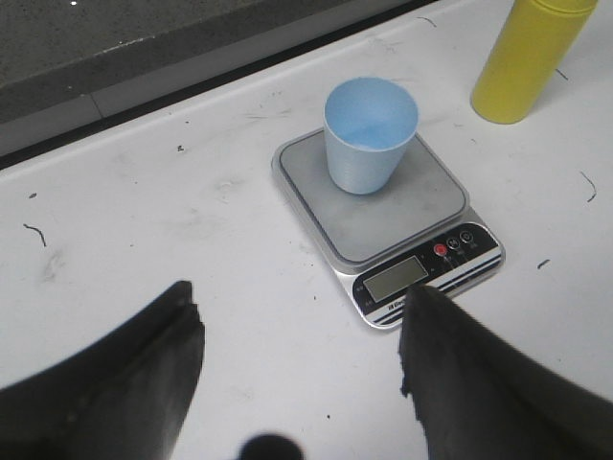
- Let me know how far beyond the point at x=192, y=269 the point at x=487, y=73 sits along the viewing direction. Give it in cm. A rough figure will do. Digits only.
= 7
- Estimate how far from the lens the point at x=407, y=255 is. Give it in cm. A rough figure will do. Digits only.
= 41
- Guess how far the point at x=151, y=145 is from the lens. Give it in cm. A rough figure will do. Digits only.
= 50
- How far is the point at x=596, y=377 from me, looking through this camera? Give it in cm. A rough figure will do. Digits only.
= 38
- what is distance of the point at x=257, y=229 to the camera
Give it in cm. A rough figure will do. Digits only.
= 45
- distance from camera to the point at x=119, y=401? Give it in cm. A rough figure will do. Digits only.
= 8
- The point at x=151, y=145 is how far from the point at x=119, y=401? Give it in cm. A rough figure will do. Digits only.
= 45
